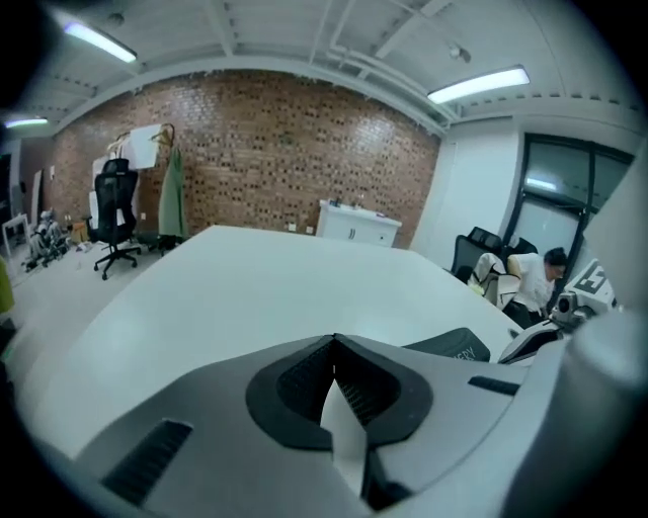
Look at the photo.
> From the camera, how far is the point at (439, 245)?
approximately 2.08 meters
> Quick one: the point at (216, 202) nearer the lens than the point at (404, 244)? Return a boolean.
true
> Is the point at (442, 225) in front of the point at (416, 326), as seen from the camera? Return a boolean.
false
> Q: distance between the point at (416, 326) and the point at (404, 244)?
approximately 2.72 meters
